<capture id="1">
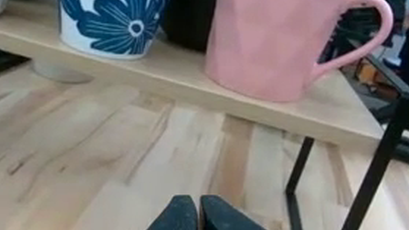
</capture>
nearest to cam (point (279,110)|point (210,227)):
Point (210,227)
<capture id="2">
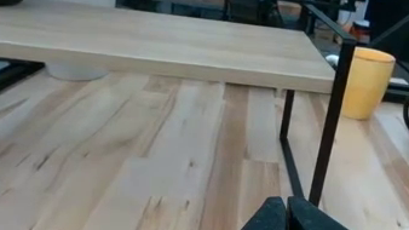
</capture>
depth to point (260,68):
315 mm
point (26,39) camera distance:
326 mm
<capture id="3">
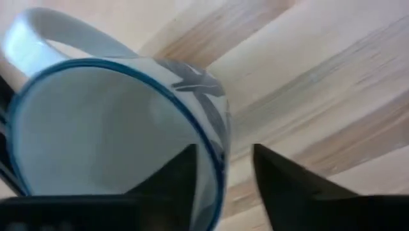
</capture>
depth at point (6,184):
197 mm
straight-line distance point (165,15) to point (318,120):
119 mm
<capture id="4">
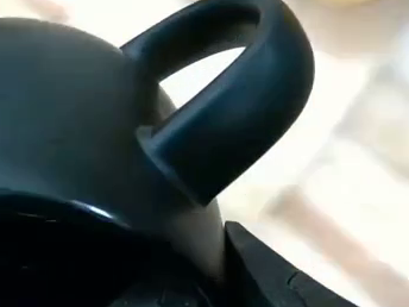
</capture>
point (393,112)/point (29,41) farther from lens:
Point (393,112)
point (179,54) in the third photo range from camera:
136 mm
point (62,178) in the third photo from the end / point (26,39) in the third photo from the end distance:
152 mm
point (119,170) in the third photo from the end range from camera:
435 mm
